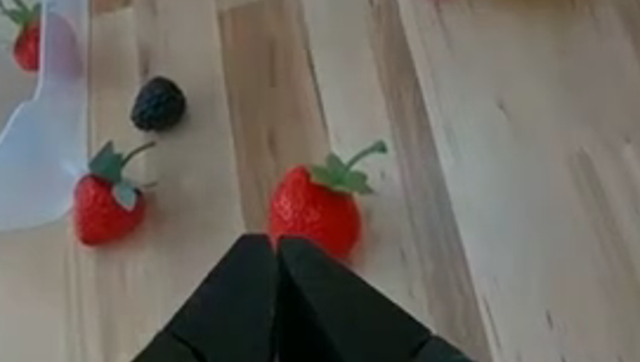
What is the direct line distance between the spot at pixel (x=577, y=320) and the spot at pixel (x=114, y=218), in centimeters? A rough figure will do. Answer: Estimated: 19 centimeters.
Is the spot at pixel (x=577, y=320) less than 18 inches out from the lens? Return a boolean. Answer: true
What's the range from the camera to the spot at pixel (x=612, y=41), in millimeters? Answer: Roughly 331 millimeters from the viewpoint.
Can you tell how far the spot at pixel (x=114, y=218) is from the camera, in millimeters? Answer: Around 326 millimeters.
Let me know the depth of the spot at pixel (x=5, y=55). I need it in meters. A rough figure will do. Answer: 0.39 meters from the camera.
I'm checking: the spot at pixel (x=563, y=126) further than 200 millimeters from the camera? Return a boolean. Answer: true
